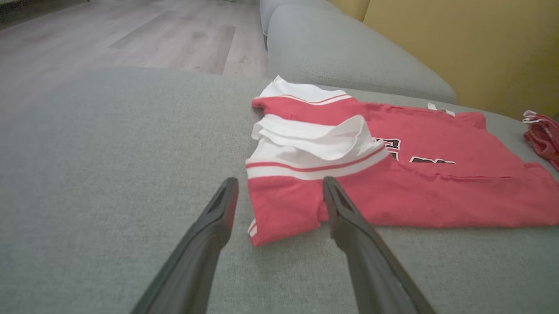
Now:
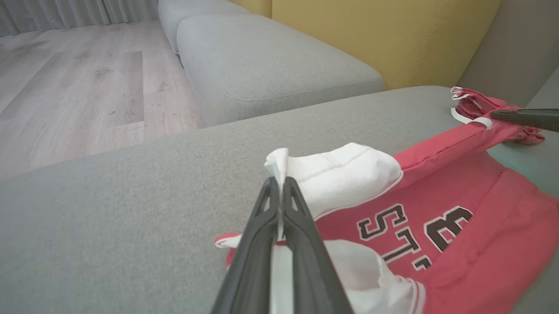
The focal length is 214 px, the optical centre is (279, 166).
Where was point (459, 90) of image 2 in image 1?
[533, 115]
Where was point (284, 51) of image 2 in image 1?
[364, 46]
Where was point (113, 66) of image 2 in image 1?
[209, 32]
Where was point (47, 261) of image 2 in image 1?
[138, 110]
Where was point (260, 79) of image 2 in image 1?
[334, 61]
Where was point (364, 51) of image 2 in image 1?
[447, 68]
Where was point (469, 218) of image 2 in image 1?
moved
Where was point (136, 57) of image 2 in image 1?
[229, 30]
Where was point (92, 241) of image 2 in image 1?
[173, 110]
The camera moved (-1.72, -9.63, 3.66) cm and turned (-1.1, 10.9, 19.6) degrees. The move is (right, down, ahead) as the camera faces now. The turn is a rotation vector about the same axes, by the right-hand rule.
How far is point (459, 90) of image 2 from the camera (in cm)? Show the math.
Same point in image 1: (533, 115)
Lens distortion: too large to triangulate
Depth by eye ≈ 41.5 cm
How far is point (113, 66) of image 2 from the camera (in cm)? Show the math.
Same point in image 1: (209, 32)
Lens distortion: too large to triangulate
Depth by eye ≈ 152.1 cm
